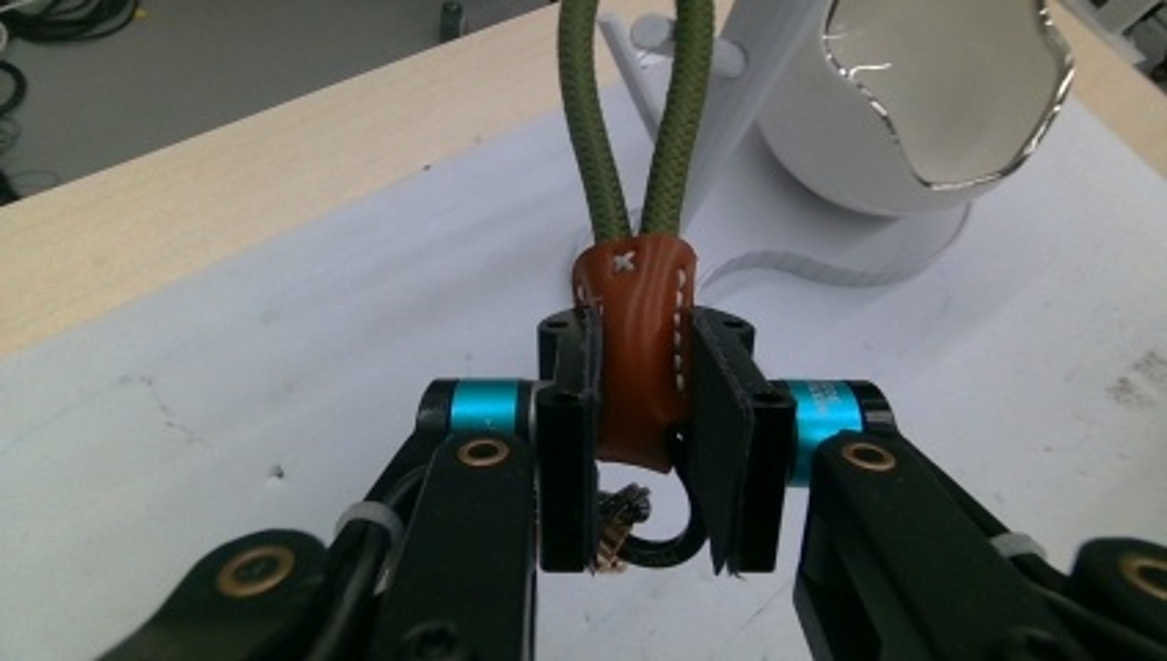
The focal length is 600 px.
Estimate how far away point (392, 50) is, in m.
1.107
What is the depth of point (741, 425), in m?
0.078
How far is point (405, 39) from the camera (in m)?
1.122
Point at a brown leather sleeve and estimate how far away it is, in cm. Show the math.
Location: (634, 271)
Edge pixels: (634, 238), (634, 464)
Size in the image = 464 - 238 = 226 px
Actual size: about 4.0 cm
Depth = focal length * actual size / size in the image = 600 * 4.0 / 226 = 10.6 cm
